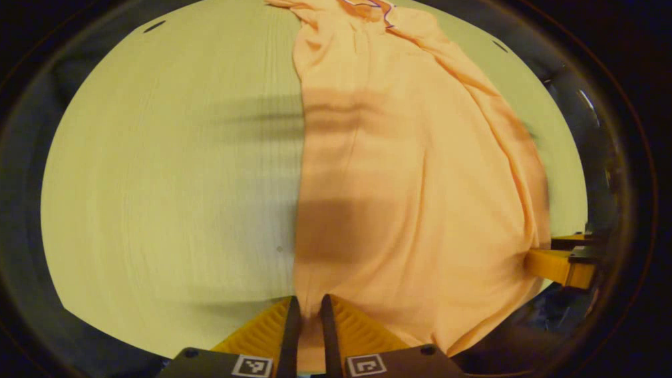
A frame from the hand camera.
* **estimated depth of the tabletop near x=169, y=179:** 13 cm
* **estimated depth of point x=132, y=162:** 13 cm
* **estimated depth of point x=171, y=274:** 11 cm
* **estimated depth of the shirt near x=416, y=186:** 15 cm
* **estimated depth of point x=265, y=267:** 13 cm
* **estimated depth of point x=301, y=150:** 15 cm
